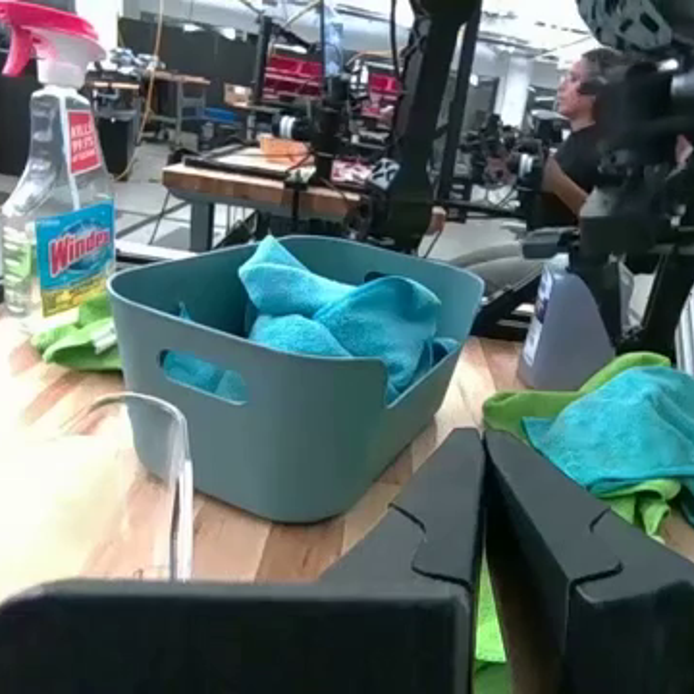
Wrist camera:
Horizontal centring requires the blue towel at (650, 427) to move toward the left.
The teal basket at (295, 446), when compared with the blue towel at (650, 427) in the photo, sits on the left.
